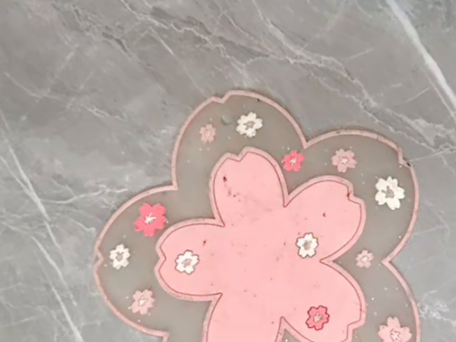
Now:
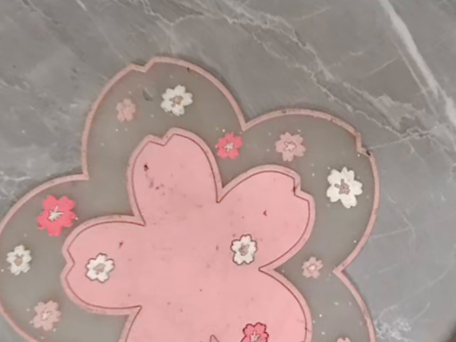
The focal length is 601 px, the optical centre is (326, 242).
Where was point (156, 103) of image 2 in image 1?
[232, 127]
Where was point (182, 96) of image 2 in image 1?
[254, 122]
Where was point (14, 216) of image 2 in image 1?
[115, 221]
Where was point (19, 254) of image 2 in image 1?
[119, 252]
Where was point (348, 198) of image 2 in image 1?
[393, 201]
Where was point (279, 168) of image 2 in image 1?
[335, 178]
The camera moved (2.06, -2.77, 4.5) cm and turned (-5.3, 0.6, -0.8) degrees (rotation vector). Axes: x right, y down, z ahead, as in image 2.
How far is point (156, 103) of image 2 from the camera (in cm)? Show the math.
In image 1: (232, 127)
Lens distortion: small, but non-square pixels can throw off triangulation
Depth by eye ~ 24.1 cm
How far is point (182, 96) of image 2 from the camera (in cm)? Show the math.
In image 1: (254, 122)
Lens distortion: small, but non-square pixels can throw off triangulation
Depth by eye ~ 24.2 cm
